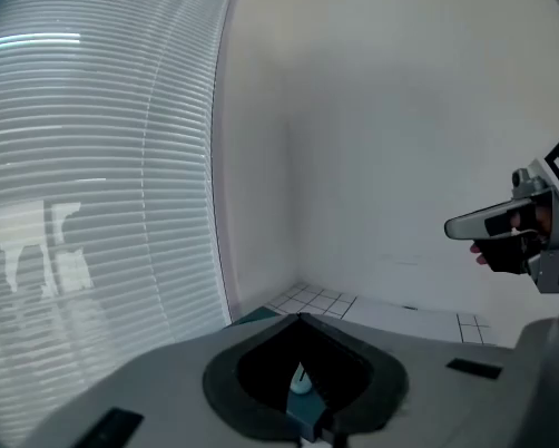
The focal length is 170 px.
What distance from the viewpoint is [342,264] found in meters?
0.49

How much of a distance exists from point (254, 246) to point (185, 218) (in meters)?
0.19

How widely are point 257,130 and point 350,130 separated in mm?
274

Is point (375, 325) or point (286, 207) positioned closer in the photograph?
point (375, 325)

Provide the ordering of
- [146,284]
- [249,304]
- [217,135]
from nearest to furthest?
[146,284] → [217,135] → [249,304]

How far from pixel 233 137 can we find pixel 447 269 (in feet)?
2.13

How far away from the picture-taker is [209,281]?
384mm

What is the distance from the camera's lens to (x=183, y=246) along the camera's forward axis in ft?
1.13

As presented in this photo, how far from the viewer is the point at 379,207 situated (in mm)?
406

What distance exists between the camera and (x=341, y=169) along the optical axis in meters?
0.47

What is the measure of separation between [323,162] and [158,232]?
47.9 centimetres

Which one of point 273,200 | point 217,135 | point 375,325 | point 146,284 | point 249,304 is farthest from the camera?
point 273,200

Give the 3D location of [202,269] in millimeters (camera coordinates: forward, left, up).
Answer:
(373, 184, -104)

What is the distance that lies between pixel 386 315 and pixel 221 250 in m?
0.45

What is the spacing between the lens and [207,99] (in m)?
0.38

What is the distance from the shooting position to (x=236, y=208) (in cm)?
43.0

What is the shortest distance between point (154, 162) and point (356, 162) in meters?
0.50

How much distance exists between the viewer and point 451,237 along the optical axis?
0.14m

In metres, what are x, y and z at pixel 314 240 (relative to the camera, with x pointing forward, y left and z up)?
(0.551, -0.117, -0.054)

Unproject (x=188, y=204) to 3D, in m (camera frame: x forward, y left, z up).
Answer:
(0.358, 0.204, 0.045)

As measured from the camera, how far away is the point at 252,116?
1.525ft

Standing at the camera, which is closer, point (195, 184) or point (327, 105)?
point (195, 184)

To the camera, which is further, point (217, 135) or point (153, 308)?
point (217, 135)
